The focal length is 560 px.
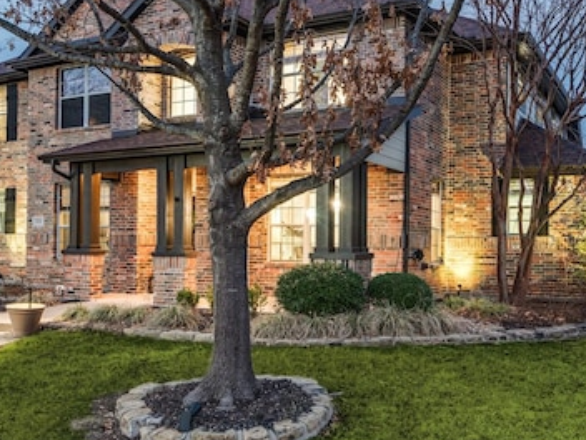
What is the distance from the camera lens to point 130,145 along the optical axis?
11.0 meters

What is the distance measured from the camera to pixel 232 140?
4526mm

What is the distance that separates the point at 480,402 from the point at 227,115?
332 cm

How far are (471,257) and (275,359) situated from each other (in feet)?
22.9

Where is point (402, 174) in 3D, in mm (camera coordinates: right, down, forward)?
(2066, -867, 10760)

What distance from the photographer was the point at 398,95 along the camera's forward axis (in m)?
10.7

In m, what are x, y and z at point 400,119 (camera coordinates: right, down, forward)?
(0.76, -0.71, 4.01)

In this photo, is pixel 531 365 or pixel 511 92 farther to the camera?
pixel 511 92

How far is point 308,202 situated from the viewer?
11.2m

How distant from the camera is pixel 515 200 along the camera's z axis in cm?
1222

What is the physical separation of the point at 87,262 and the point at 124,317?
3.11 metres

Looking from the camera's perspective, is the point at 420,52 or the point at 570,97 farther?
the point at 570,97

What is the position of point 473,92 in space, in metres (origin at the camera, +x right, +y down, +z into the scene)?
(3.86, -2.73, 12.20)

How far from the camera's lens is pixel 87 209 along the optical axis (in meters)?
11.4

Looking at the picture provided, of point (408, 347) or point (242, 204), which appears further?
point (408, 347)

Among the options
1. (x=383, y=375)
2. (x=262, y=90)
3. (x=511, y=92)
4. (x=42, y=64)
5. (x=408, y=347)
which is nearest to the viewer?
(x=262, y=90)

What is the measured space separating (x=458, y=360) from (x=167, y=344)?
147 inches

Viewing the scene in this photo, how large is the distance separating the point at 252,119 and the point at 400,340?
563 centimetres

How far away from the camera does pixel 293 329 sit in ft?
24.9

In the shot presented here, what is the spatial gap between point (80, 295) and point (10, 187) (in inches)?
208

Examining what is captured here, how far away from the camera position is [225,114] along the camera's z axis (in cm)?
453

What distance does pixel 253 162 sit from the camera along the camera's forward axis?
13.6 feet

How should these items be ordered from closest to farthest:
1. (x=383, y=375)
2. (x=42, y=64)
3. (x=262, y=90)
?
(x=262, y=90)
(x=383, y=375)
(x=42, y=64)
